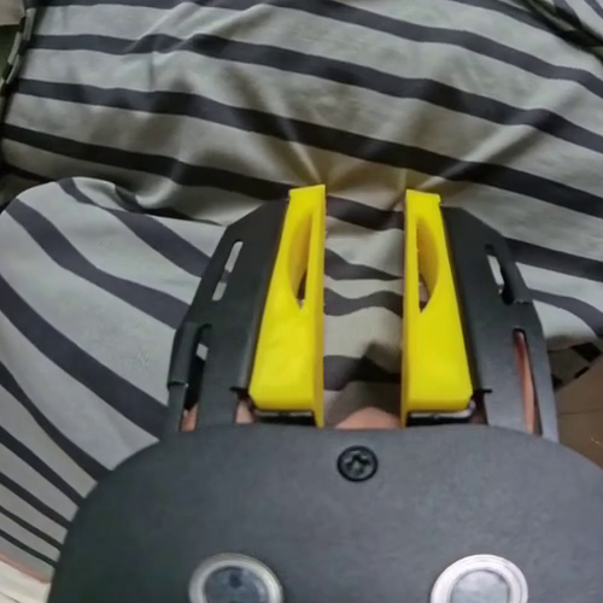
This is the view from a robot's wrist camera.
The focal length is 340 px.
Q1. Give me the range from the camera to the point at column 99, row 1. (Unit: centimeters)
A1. 16.5 cm.

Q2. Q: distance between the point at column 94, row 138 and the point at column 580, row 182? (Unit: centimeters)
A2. 30.7 cm.

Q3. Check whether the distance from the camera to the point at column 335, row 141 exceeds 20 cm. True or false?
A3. False.

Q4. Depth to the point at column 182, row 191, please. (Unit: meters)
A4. 0.189 m.

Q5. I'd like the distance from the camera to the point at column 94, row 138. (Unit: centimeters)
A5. 18.7 cm.

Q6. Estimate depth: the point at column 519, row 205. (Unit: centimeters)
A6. 15.3 cm.

